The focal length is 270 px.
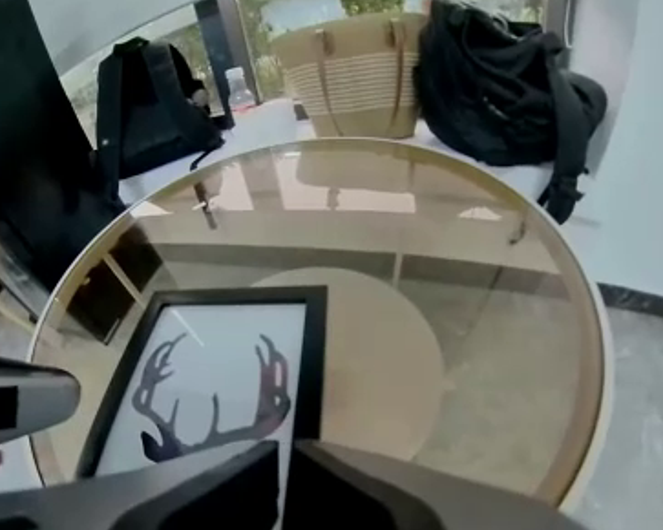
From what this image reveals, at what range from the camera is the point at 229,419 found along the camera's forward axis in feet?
0.44

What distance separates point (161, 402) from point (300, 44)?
661 millimetres

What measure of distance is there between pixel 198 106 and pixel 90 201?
416 millimetres

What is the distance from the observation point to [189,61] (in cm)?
72.2

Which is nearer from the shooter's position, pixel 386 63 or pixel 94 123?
pixel 386 63

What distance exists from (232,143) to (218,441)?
76.0 centimetres

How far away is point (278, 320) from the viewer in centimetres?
18.2

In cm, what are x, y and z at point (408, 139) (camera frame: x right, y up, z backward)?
(18.2, 29.2, -63.0)

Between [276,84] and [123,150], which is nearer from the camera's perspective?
[123,150]

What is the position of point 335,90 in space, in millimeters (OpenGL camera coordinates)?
(16, 368, -548)

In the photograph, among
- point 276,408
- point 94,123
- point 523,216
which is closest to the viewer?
point 276,408

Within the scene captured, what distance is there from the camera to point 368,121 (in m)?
0.59

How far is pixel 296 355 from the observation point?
0.16 meters

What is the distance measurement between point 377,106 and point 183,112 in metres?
0.48

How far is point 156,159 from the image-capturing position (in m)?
0.66

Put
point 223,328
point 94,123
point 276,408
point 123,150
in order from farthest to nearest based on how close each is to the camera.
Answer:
1. point 94,123
2. point 123,150
3. point 223,328
4. point 276,408

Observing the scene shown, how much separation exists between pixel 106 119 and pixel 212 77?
331 mm

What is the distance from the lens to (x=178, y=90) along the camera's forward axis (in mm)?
599

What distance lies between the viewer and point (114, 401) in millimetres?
137

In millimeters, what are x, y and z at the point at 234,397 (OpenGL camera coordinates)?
(-56, -78, -143)

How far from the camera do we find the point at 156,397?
142 millimetres

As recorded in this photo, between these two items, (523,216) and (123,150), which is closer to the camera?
(523,216)

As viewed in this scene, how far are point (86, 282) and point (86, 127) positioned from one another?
4.450 ft
